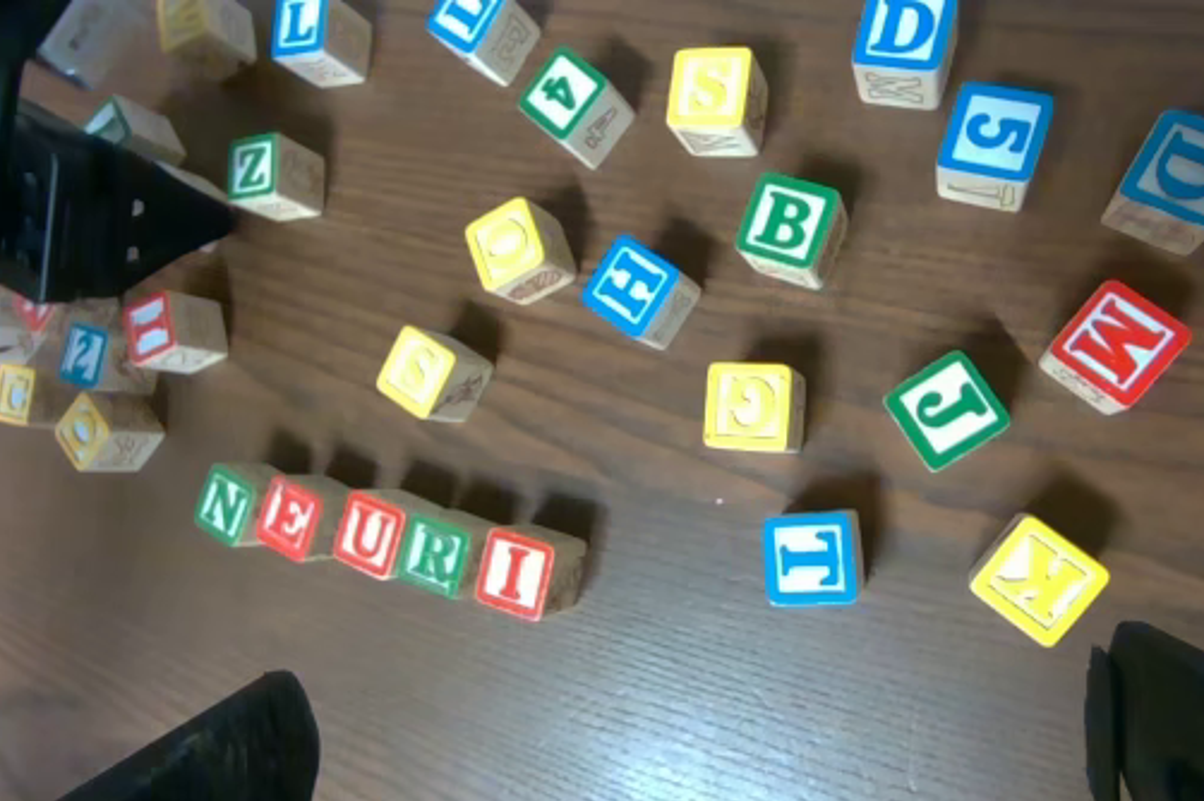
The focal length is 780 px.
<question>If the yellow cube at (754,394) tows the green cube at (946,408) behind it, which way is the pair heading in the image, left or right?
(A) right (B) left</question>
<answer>B</answer>
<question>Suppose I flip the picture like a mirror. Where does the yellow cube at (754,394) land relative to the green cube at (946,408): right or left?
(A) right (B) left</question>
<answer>A</answer>
